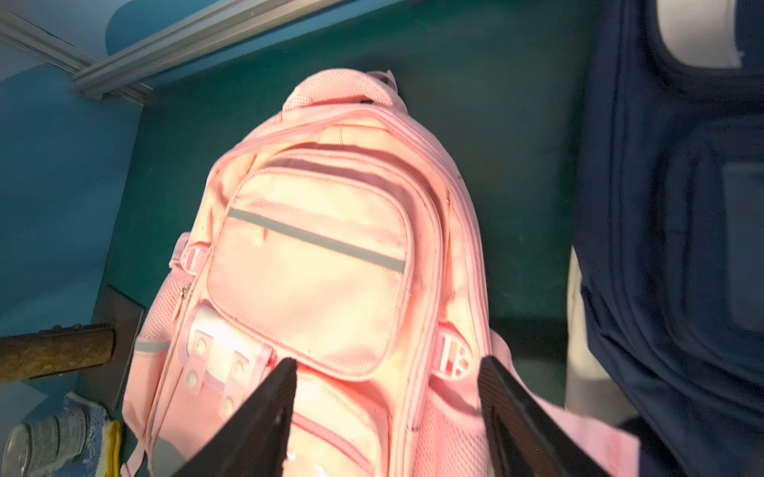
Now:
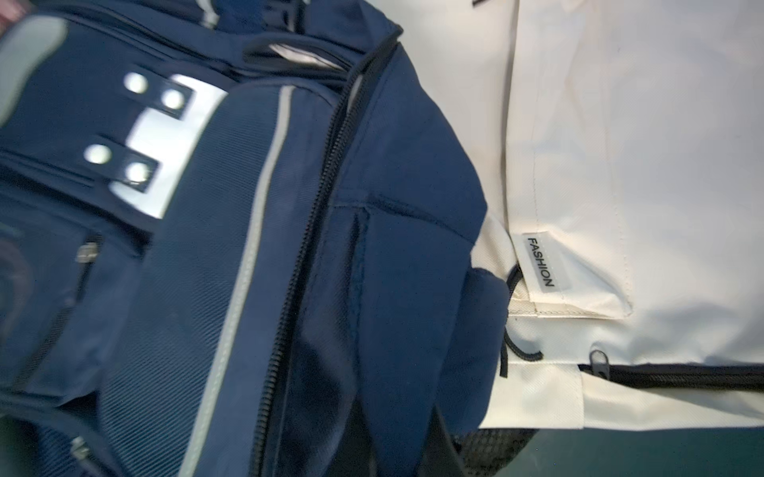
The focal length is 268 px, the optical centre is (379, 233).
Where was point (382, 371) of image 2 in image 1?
moved
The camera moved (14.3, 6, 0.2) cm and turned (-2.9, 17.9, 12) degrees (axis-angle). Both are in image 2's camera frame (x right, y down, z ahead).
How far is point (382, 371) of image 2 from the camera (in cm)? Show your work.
Match in image 1: it moved, so can't triangulate
Estimated depth: about 7.8 cm
